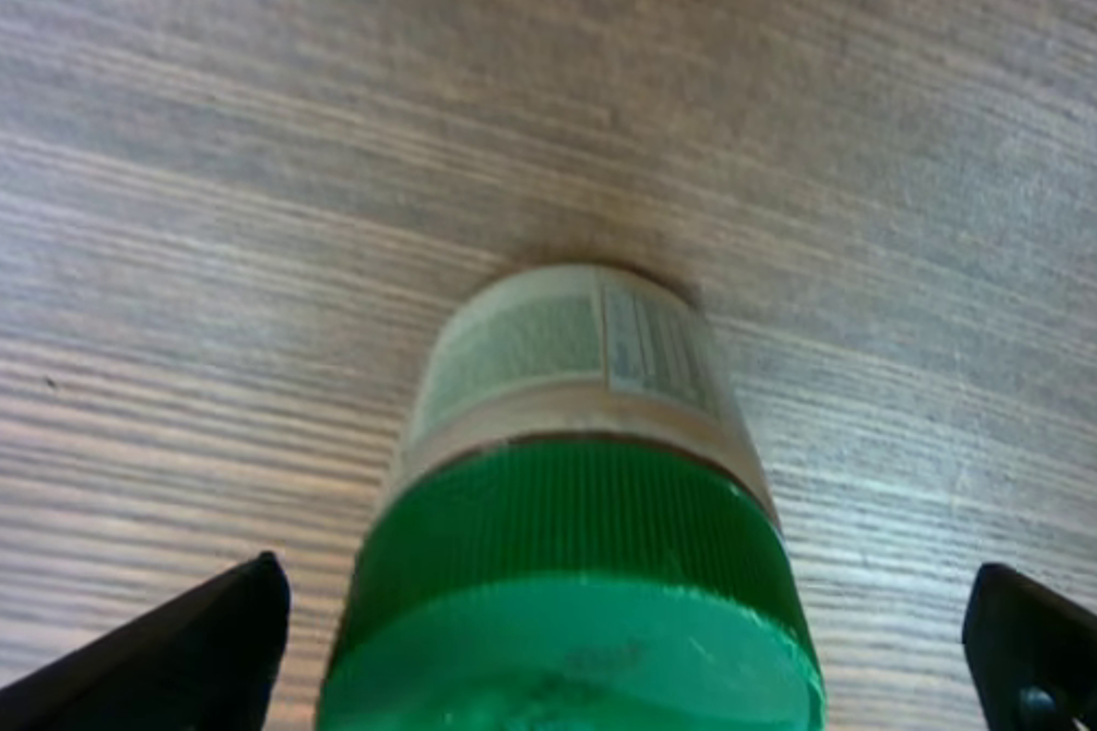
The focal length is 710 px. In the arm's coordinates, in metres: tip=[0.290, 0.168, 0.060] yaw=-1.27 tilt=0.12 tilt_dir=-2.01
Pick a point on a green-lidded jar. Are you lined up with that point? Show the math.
Green-lidded jar: at (573, 599)
Where the gripper would land: (625, 596)
Gap right in the image ≈ -0.007 m
Gap up in the image ≈ 0.016 m
Image right, in the arm's axes = (cos(yaw), sin(yaw)) = (cos(-1.27), sin(-1.27)) = (0.296, -0.955)
Image up, in the arm's axes = (-sin(yaw), cos(yaw)) = (0.955, 0.296)
Move = gap right * image right + gap up * image up = -0.007 * (0.296, -0.955) + 0.016 * (0.955, 0.296) = (0.013, 0.011) m
Target = tip + move = (0.290, 0.168) + (0.013, 0.011) = (0.303, 0.179) m
Distance to move = sqrt(0.013^2 + 0.011^2) = 0.017 m
Lined up (within 0.02 m)? 0.017 < 0.02, so yes
